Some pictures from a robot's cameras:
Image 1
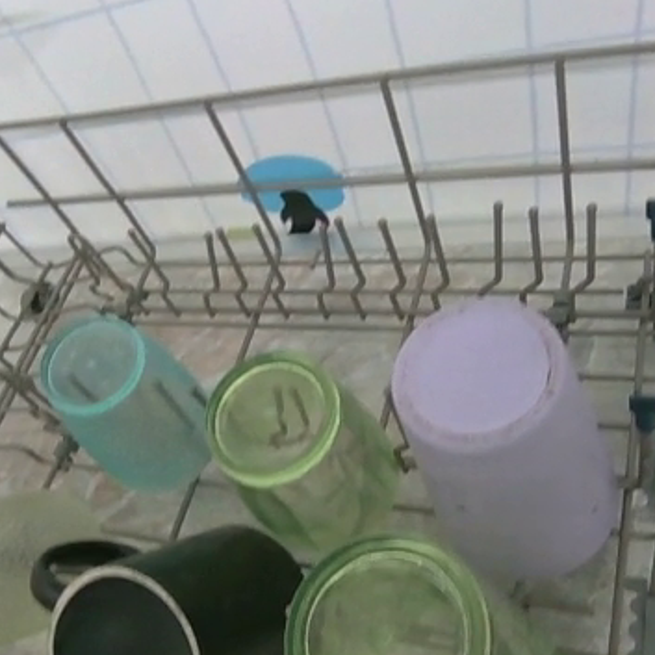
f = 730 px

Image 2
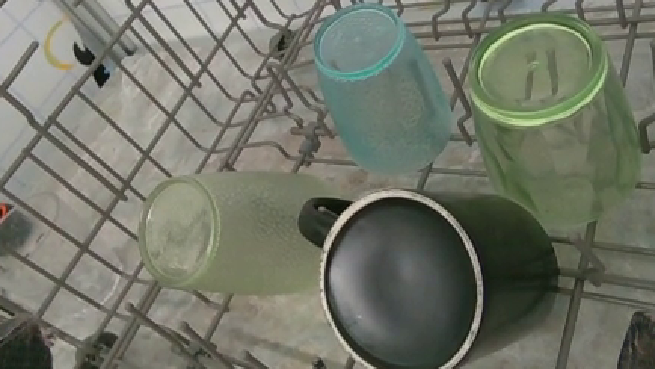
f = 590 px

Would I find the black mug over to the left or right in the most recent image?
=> Right.
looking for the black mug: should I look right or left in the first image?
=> Left.
